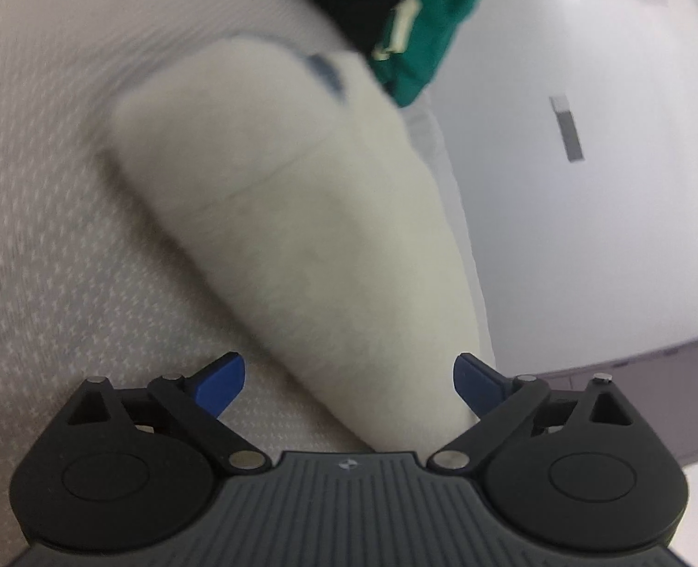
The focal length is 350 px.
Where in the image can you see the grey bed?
(50, 218)

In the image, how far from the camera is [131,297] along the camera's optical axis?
5.06 inches

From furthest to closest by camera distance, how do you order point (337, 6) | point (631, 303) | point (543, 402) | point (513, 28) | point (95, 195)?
point (631, 303) > point (513, 28) > point (337, 6) > point (95, 195) > point (543, 402)

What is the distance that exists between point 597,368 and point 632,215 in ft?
2.852

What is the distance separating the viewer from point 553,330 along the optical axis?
162.3 cm

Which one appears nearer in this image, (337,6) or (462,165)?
(337,6)

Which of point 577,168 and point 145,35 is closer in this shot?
point 145,35

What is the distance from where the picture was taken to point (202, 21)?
0.556ft

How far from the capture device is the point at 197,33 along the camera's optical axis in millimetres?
168

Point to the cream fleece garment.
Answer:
(305,227)

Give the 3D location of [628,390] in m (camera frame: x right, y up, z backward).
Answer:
(1.530, -0.590, -1.351)

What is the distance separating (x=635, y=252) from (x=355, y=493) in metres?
1.959

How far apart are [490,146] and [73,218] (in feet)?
5.414

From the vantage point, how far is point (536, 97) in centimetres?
125.9

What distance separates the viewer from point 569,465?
52 mm

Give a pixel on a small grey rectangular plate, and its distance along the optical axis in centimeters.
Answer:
(567, 128), 126.0 centimeters

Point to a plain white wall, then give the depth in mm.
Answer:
[582,264], 1456 mm

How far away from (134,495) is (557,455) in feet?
0.272

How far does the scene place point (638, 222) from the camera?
4.157 feet

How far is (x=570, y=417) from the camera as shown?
2.80 inches

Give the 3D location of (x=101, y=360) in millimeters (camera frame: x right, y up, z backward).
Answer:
(-100, -31, -111)
